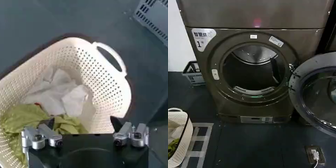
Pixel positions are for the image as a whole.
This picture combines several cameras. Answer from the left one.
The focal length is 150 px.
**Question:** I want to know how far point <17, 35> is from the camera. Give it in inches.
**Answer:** 25.9

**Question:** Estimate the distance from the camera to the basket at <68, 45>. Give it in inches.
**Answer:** 19.3

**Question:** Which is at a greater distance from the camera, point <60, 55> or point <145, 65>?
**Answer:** point <145, 65>

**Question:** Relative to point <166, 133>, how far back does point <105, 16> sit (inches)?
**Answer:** 13.4

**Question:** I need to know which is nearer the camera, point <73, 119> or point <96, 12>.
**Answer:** point <73, 119>

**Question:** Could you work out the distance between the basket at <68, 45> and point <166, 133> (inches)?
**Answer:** 18.0

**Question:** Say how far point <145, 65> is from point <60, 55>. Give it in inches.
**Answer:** 19.8

